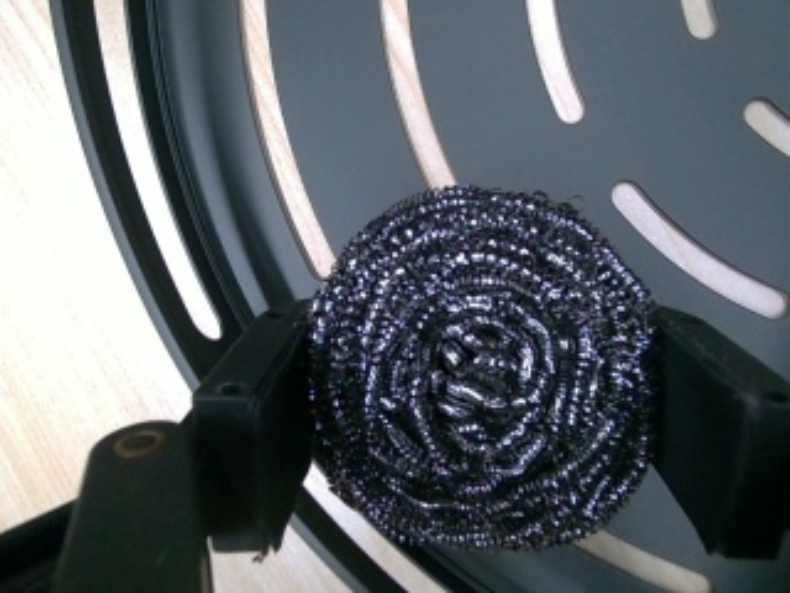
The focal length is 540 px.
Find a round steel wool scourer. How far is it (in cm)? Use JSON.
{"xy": [482, 332], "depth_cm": 7.9}
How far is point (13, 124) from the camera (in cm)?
16.2
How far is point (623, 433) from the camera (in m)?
0.08
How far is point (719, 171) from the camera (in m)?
0.15
